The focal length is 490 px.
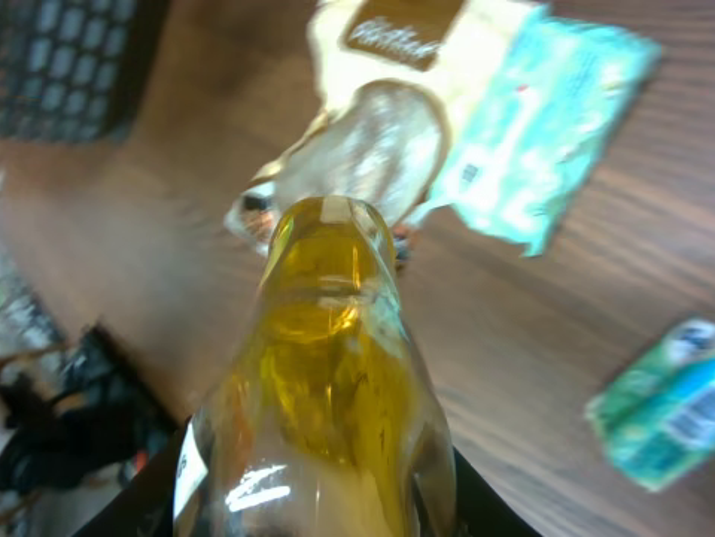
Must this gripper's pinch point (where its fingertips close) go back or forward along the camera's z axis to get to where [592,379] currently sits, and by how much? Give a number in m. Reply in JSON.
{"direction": "forward", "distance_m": 0.185}

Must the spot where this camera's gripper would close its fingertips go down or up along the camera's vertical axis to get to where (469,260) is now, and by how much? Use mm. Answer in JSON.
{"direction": "up", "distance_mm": 40}

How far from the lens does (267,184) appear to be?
14.83 inches

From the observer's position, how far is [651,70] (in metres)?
0.268

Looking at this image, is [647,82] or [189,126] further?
[189,126]

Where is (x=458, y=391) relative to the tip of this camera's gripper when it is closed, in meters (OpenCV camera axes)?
(0.072, 0.046, 0.228)

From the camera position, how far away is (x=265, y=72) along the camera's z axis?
427mm

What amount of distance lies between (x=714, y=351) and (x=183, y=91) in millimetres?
487

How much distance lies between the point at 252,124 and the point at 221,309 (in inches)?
6.87

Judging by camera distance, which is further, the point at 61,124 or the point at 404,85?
the point at 61,124

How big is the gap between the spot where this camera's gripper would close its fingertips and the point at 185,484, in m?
0.035

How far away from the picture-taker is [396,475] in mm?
66

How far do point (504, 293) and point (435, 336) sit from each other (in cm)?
5.5

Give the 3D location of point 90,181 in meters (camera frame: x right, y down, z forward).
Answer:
(-0.344, -0.112, 0.596)

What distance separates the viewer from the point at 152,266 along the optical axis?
517 mm

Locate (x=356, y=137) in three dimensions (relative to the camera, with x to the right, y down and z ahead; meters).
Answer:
(-0.001, -0.088, 0.326)

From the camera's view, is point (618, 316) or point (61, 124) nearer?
point (618, 316)

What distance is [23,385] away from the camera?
40.2 centimetres

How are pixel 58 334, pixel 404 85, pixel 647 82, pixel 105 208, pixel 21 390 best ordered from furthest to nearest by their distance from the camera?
pixel 58 334 → pixel 105 208 → pixel 21 390 → pixel 404 85 → pixel 647 82

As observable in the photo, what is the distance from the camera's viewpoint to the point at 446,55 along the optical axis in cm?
30.8

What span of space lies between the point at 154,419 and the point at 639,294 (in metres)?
0.434

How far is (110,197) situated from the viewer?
56.8cm

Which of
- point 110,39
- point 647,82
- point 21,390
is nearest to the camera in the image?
point 647,82

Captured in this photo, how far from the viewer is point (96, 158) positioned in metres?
0.590

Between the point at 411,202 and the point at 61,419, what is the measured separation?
14.02 inches

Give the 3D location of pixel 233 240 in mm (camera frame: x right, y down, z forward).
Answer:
(-117, -26, 445)

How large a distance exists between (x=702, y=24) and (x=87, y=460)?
545 millimetres
